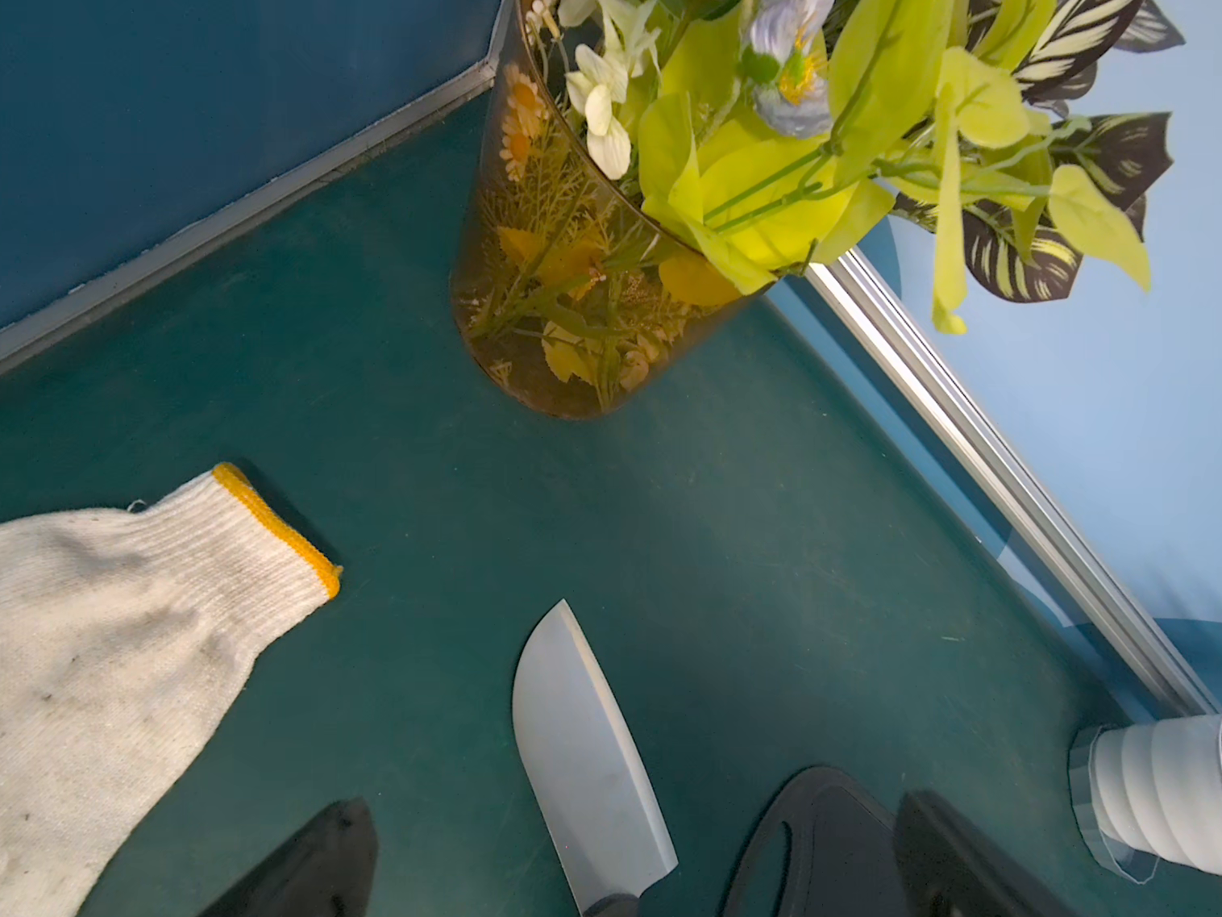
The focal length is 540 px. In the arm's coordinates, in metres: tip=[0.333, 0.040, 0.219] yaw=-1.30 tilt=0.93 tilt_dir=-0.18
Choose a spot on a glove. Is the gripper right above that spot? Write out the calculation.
Glove: pixel (40, 659)
Where the gripper would land: (423, 724)
Gap right in the picture ≈ -0.140 m
Gap up in the picture ≈ 0.025 m
Picture right, in the arm's axes = (cos(yaw), sin(yaw)) = (cos(-1.30), sin(-1.30)) = (0.267, -0.964)
Picture up, in the arm's axes = (-sin(yaw), cos(yaw)) = (0.964, 0.267)
Move = gap right × picture right + gap up × picture up = -0.140 × (0.267, -0.964) + 0.025 × (0.964, 0.267) = (-0.013, 0.142) m
New position = tip + move = (0.333, 0.040) + (-0.013, 0.142) = (0.320, 0.182) m
Distance to move = √((-0.013)² + 0.142²) = 0.143 m
Lined up (within 0.02 m)? 0.143 ≥ 0.02, so no
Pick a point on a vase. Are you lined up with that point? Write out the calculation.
Vase: pixel (568, 308)
Where the gripper would land: (423, 724)
Gap right in the picture ≈ 0.034 m
Gap up in the picture ≈ 0.187 m
Picture right, in the arm's axes = (cos(yaw), sin(yaw)) = (cos(-1.30), sin(-1.30)) = (0.267, -0.964)
Picture up, in the arm's axes = (-sin(yaw), cos(yaw)) = (0.964, 0.267)
Move = gap right × picture right + gap up × picture up = 0.034 × (0.267, -0.964) + 0.187 × (0.964, 0.267) = (0.189, 0.017) m
New position = tip + move = (0.333, 0.040) + (0.189, 0.017) = (0.522, 0.057) m
Distance to move = √(0.189² + 0.017²) = 0.190 m
Lined up (within 0.02 m)? 0.190 ≥ 0.02, so no
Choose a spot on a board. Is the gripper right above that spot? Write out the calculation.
Board: pixel (818, 860)
Where the gripper would land: (423, 724)
Gap right in the picture ≈ 0.253 m
Gap up in the picture ≈ -0.084 m
Picture right, in the arm's axes = (cos(yaw), sin(yaw)) = (cos(-1.30), sin(-1.30)) = (0.267, -0.964)
Picture up, in the arm's axes = (-sin(yaw), cos(yaw)) = (0.964, 0.267)
Move = gap right × picture right + gap up × picture up = 0.253 × (0.267, -0.964) + (-0.084) × (0.964, 0.267) = (-0.013, -0.266) m
New position = tip + move = (0.333, 0.040) + (-0.013, -0.266) = (0.320, -0.226) m
Distance to move = √((-0.013)² + (-0.266)²) = 0.266 m
Lined up (within 0.02 m)? 0.266 ≥ 0.02, so no
